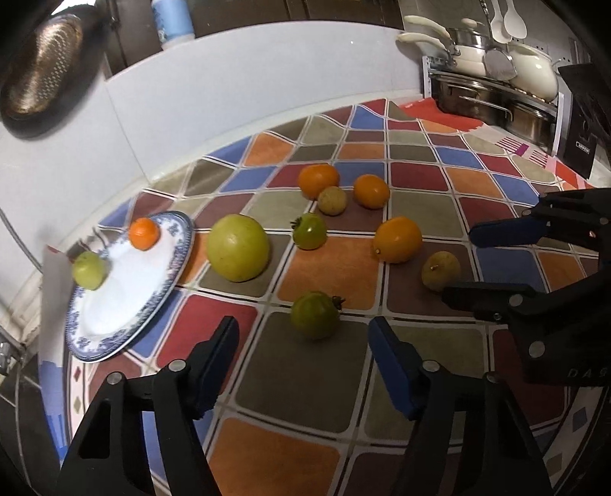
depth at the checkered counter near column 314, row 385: 0.12 metres.
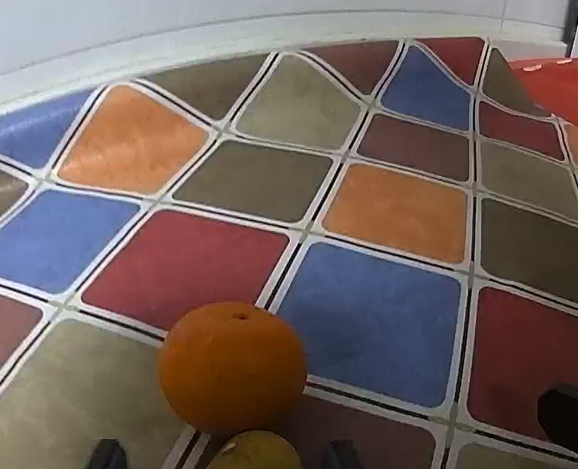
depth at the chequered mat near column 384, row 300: 0.18 metres.
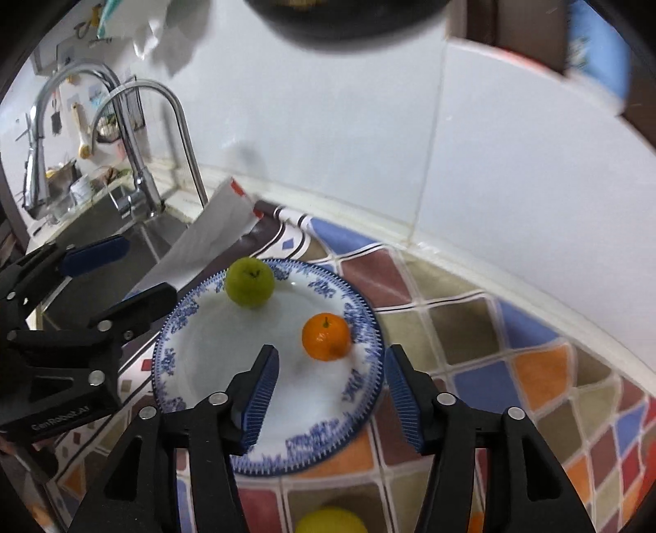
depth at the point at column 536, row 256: 0.17 metres.
